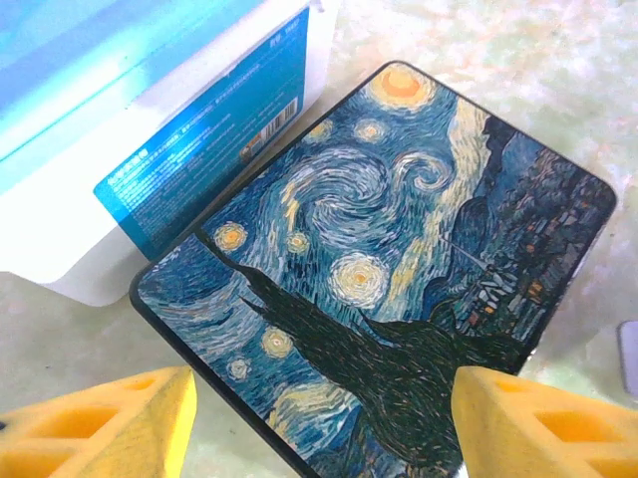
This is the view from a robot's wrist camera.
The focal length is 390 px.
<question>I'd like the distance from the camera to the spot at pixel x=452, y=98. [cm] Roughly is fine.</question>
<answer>Roughly 27 cm.</answer>
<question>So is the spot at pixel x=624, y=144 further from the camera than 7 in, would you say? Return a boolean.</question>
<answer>True</answer>
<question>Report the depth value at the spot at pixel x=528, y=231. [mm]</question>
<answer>Somewhere near 226 mm.</answer>
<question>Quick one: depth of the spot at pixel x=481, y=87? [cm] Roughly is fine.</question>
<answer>Roughly 40 cm.</answer>
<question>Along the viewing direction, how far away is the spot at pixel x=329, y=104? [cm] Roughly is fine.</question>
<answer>Close to 37 cm.</answer>
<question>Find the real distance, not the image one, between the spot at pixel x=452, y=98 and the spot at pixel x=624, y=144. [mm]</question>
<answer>Close to 228 mm.</answer>
